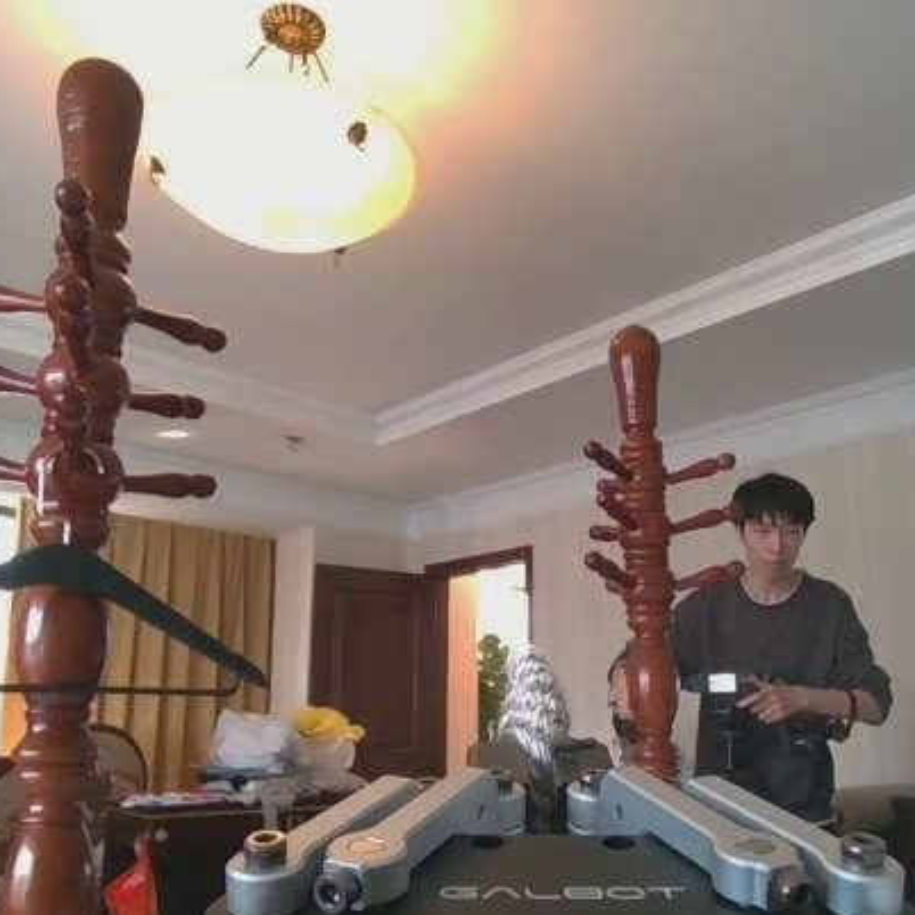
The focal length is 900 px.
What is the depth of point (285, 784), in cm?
350.3
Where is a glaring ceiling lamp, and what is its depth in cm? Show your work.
Position in the image: (283, 149)
Edges: (222, 81), (352, 242)
Size in pixels = √((352 − 222)² + (242 − 81)²) = 207 px
True size ≈ 44.5 cm
Depth = focal length × true size / size in pixels = 900 × 44.5 / 207 = 193.5 cm
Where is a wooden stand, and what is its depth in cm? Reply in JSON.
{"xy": [55, 686], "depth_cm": 81.3}
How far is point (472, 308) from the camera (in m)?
3.35
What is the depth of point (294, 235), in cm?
198.2
